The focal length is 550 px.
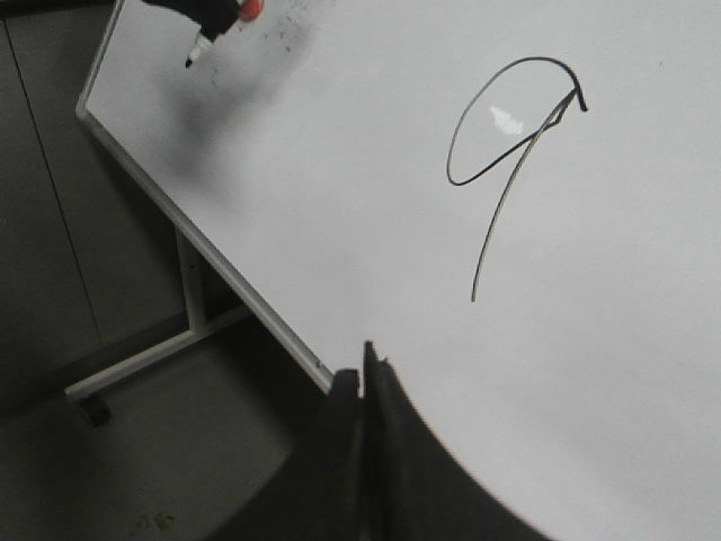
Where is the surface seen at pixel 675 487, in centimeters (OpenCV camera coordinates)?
(18.3, 13.2, 32.1)

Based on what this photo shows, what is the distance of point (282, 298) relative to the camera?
1.747 feet

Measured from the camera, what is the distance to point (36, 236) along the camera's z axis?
94.0 cm

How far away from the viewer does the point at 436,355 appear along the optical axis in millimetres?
426

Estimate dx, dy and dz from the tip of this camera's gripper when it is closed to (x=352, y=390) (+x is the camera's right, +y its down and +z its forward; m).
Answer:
(-0.004, -0.008, -0.017)

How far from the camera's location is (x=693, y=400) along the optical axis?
31.9 cm

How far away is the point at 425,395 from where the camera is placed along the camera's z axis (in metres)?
0.43

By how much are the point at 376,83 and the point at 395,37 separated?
0.132 feet

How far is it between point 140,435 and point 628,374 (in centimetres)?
109.8

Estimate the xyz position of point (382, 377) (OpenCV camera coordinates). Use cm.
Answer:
(0.5, 2.3, 10.6)

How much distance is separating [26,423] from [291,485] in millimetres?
1346

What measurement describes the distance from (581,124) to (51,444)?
120.1 centimetres

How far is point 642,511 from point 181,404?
109.8 centimetres

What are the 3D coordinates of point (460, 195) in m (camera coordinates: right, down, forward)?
(0.079, -0.047, 0.424)

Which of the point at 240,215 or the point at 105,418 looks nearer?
the point at 240,215

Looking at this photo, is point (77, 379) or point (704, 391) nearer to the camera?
point (704, 391)

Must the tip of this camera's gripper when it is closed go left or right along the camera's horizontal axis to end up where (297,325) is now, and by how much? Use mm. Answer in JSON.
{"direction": "left", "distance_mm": 58}

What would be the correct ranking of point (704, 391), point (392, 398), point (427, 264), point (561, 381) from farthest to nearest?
point (427, 264) → point (561, 381) → point (704, 391) → point (392, 398)

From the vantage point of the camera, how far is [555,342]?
0.37m

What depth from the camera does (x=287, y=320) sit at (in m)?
0.53

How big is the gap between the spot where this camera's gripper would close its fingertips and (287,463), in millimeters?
40

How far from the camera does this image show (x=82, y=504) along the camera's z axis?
3.513ft

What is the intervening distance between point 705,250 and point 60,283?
103.0 cm

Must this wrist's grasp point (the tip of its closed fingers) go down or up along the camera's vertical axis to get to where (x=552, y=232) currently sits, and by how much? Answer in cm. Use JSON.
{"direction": "up", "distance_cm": 4.9}

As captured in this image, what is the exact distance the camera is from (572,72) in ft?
1.24

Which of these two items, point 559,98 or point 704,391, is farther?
point 559,98

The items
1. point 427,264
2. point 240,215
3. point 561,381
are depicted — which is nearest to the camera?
point 561,381
